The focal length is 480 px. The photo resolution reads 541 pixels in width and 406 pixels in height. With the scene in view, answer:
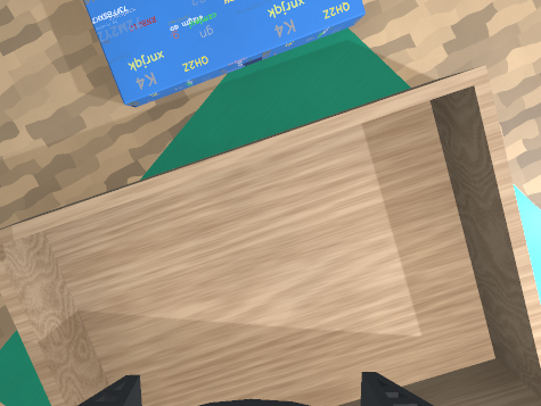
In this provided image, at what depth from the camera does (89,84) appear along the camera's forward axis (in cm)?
30.0

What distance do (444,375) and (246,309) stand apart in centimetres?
14.6

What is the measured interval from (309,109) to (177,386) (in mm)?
211

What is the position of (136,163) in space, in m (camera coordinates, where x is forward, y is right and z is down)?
(0.308, -0.088, -0.026)

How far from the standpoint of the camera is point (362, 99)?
0.310 meters

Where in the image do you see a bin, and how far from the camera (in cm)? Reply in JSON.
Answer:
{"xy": [300, 271], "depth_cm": 32.1}

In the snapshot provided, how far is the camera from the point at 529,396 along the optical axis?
290 mm

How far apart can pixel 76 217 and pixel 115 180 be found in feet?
0.215

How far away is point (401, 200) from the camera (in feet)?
1.041

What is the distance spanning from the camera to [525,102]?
0.316m

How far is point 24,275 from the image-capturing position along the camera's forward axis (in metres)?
0.266

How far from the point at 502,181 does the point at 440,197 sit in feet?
0.207

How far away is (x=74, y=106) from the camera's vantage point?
30.1cm

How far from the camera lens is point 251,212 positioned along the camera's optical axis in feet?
1.028

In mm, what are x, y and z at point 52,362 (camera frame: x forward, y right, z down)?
(264, -126, 92)

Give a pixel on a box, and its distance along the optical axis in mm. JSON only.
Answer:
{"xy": [208, 13], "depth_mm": 268}
